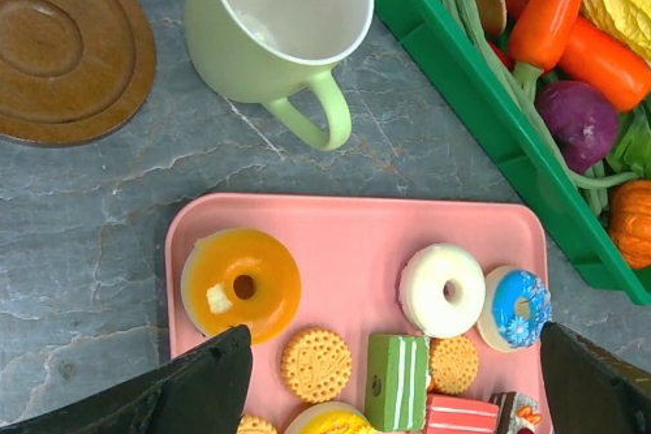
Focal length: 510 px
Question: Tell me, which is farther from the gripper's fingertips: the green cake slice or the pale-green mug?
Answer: the pale-green mug

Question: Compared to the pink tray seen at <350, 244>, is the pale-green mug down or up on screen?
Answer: up

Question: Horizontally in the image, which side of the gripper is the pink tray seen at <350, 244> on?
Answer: left

